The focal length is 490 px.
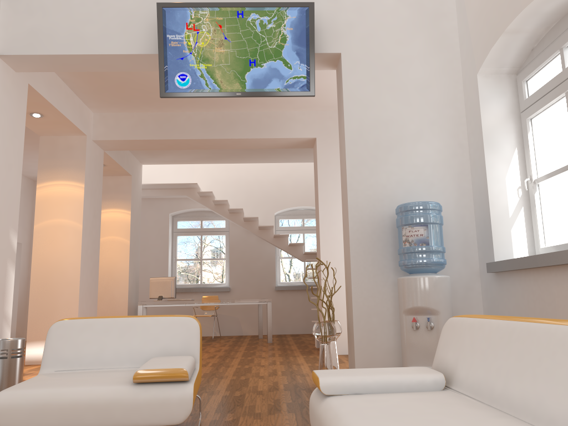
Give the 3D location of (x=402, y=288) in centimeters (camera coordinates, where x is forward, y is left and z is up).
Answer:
(389, -94, -60)

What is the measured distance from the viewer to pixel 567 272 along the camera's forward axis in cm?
301

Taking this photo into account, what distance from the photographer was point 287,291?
1051 centimetres

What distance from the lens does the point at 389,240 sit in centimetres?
429

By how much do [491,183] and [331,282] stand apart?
3021 millimetres

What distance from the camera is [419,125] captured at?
4479 mm

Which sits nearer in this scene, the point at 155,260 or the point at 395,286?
the point at 395,286

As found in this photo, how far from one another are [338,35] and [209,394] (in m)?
3.38

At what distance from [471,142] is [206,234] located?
24.7ft

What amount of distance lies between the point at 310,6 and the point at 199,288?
23.7 feet

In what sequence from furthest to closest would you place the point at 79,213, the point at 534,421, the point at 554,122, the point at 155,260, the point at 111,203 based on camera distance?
the point at 155,260 > the point at 111,203 > the point at 79,213 > the point at 554,122 > the point at 534,421

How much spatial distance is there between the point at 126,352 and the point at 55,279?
3973mm

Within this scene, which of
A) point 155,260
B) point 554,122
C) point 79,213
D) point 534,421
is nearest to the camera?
point 534,421

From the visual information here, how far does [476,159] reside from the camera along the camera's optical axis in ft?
14.1

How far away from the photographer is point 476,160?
4.29m

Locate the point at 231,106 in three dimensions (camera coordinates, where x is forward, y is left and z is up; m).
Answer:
(6.84, 0.73, 1.48)

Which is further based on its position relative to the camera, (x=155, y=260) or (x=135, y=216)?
(x=155, y=260)

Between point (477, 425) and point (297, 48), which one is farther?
point (297, 48)

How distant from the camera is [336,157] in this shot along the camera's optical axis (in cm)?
695

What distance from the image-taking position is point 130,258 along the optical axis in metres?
8.67

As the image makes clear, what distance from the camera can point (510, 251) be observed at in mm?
3992

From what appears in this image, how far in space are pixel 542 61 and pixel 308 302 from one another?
7491 millimetres

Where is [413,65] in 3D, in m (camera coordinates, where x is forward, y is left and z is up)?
(4.58, -1.21, 1.37)
